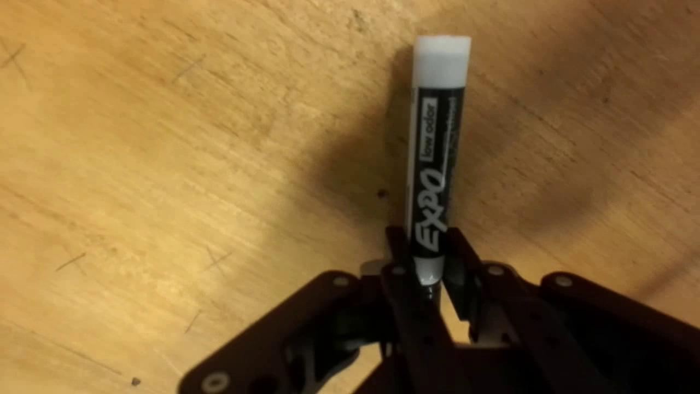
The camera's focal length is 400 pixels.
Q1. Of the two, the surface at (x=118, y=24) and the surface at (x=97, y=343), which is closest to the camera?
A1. The surface at (x=118, y=24).

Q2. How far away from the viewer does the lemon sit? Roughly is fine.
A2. I can't see the lemon here.

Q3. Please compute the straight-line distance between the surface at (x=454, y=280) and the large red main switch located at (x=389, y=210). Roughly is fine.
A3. I don't see the large red main switch anywhere in the frame.

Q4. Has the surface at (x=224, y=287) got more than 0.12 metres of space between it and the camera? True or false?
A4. True.

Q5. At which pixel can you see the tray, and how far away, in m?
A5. I can't find the tray in this picture.

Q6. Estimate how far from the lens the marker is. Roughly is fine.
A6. About 0.14 metres.

